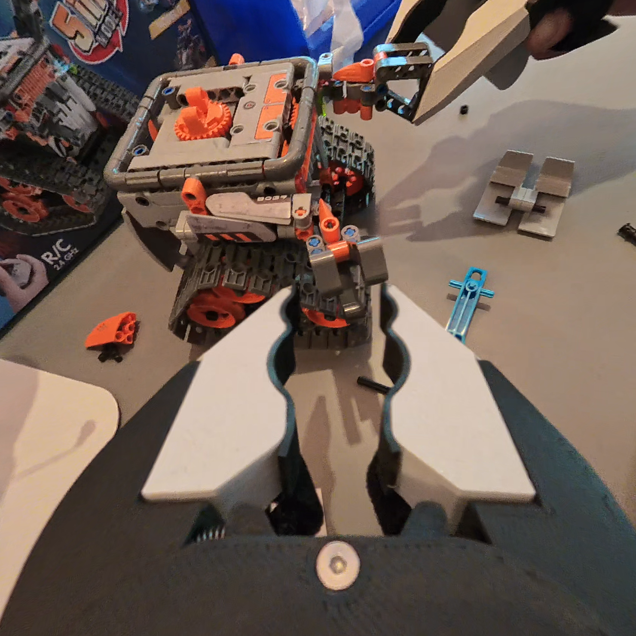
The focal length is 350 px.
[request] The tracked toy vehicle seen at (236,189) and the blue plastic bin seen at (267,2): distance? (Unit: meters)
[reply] 0.250 meters.
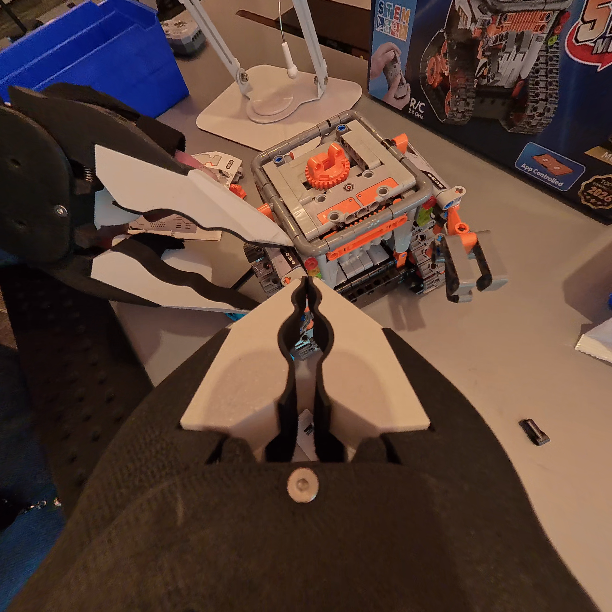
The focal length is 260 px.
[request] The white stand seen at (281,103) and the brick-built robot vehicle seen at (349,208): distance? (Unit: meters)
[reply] 0.337 meters.
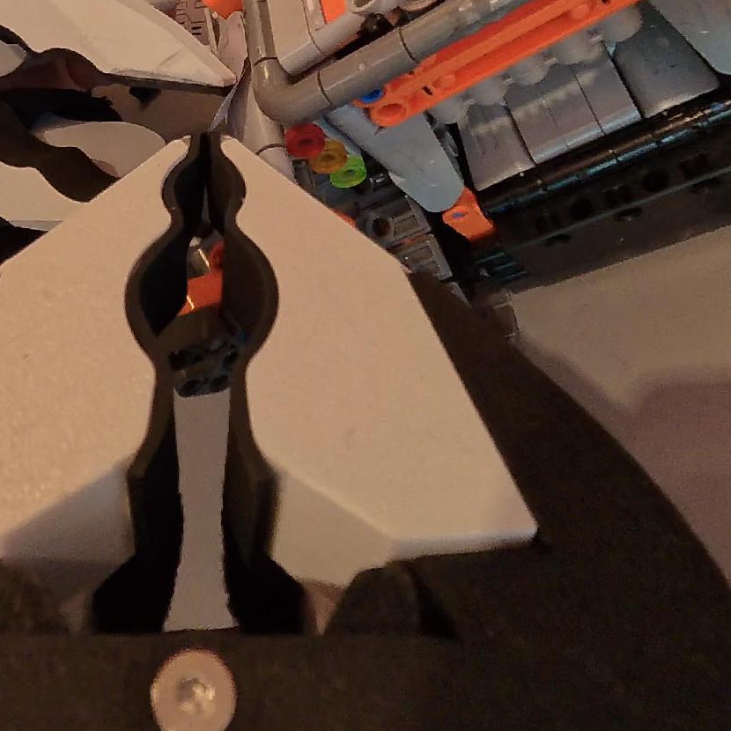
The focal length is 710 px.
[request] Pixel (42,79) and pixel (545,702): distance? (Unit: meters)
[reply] 0.222 meters.
